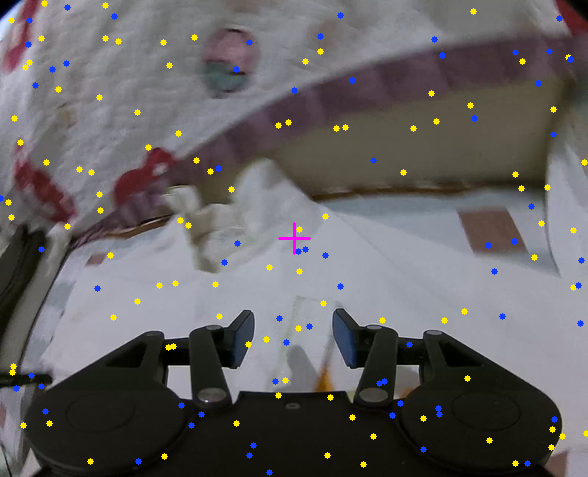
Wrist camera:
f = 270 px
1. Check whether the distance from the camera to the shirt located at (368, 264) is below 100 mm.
No
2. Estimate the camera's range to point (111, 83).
218 mm
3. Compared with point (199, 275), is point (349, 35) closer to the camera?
Yes
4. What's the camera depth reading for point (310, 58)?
209 mm
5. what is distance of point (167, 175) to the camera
338 mm
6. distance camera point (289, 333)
202 mm
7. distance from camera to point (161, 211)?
390 mm
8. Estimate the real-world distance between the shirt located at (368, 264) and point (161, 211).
326 mm
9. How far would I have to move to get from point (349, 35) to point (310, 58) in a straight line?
44 mm
